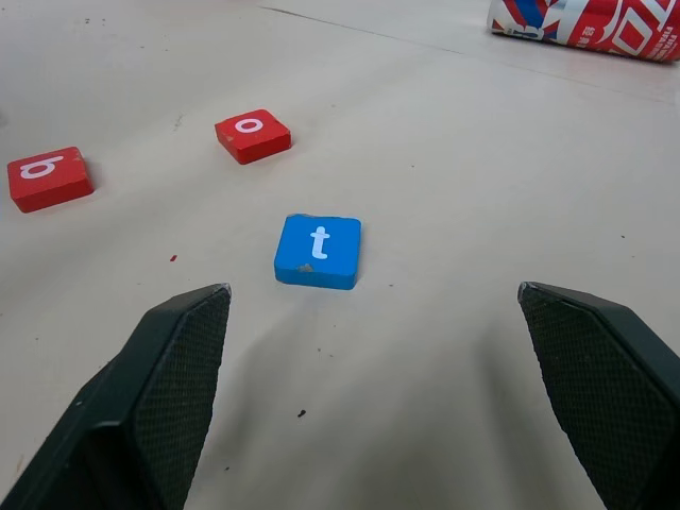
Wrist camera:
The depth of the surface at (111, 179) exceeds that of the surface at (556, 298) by 4.2 inches.
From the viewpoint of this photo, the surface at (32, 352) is 5.1 inches away.
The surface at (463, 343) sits 5.1 inches from the camera.
